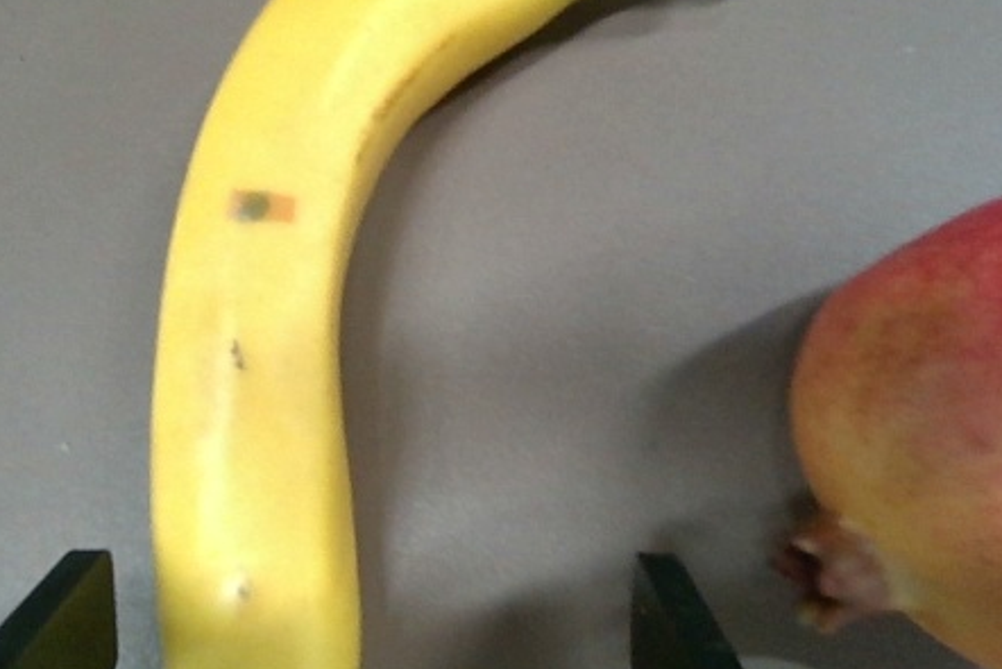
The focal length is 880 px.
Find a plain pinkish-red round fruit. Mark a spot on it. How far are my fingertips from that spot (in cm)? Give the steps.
Where the fingertips would meet: at (373, 602), depth ≈ 16.4 cm
Plain pinkish-red round fruit: at (969, 395), depth ≈ 11.3 cm
Forward = object depth - fingertip depth = 11.3 - 16.4 = -5.1 cm
Right of the fingertips ≈ 8.1 cm
Down from the fingertips ≈ -4.6 cm
Straight-line distance = √(forward² + right² + down²) = √((-5.1)² + 8.1² + (-4.6)²) = 10.6 cm
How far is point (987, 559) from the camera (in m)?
0.113
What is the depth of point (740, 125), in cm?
19.0
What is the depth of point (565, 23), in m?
0.201
